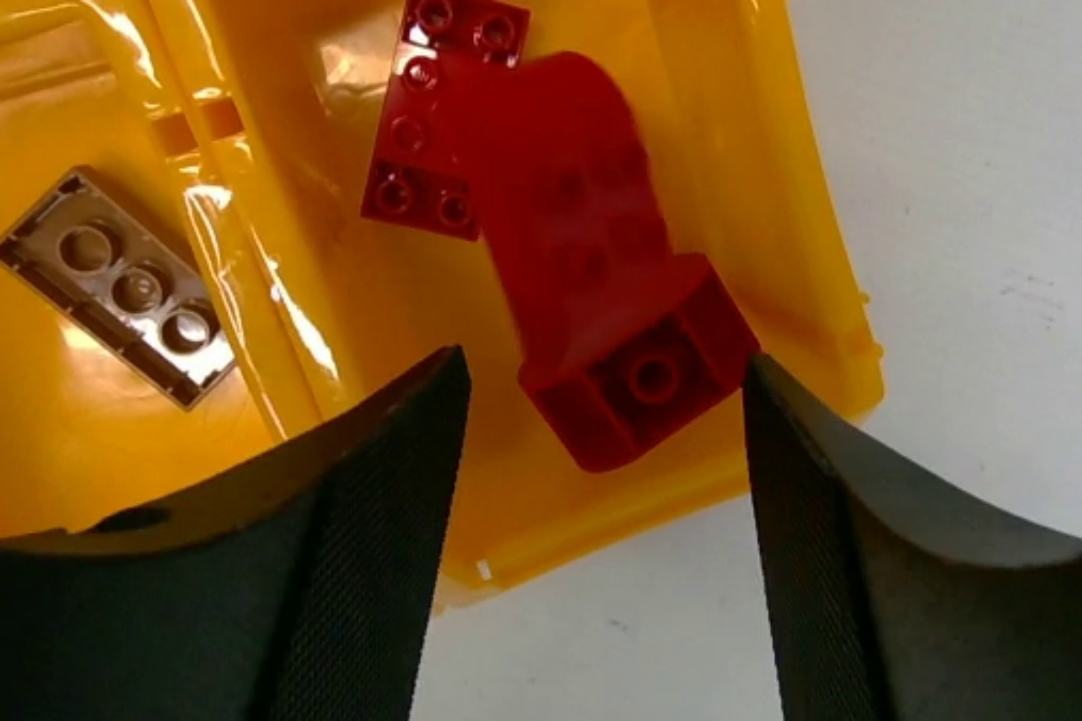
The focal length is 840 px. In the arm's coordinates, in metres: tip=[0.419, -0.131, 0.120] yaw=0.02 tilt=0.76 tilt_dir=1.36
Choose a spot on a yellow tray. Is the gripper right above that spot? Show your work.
Yellow tray: at (805, 229)
Going straight down, the gripper lands at: (558, 295)
Offset right in the picture ≈ 0.051 m
Offset up in the picture ≈ 0.021 m
Picture right, in the arm's axes = (cos(yaw), sin(yaw)) = (cos(0.02), sin(0.02)) = (1.000, 0.020)
Picture up, in the arm's axes = (-sin(yaw), cos(yaw)) = (-0.020, 1.000)
Move = offset right × picture right + offset up × picture up = 0.051 × (1.000, 0.020) + 0.021 × (-0.020, 1.000) = (0.051, 0.022) m
Goal = tip + move = (0.419, -0.131) + (0.051, 0.022) = (0.470, -0.109) m
Length of the move = √(0.051² + 0.022²) = 0.056 m
Lined up (within 0.02 m)? 0.056 ≥ 0.02, so no
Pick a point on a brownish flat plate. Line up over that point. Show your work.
Brownish flat plate: at (116, 282)
Going straight down, the gripper lands at: (558, 295)
Offset right in the picture ≈ -0.114 m
Offset up in the picture ≈ 0.001 m
Picture right, in the arm's axes = (cos(yaw), sin(yaw)) = (cos(0.02), sin(0.02)) = (1.000, 0.020)
Picture up, in the arm's axes = (-sin(yaw), cos(yaw)) = (-0.020, 1.000)
Move = offset right × picture right + offset up × picture up = -0.114 × (1.000, 0.020) + 0.001 × (-0.020, 1.000) = (-0.114, -0.001) m
Goal = tip + move = (0.419, -0.131) + (-0.114, -0.001) = (0.305, -0.132) m
Length of the move = √((-0.114)² + (-0.001)²) = 0.114 m
Lined up before the move (within 0.02 m)? 0.114 ≥ 0.02, so no
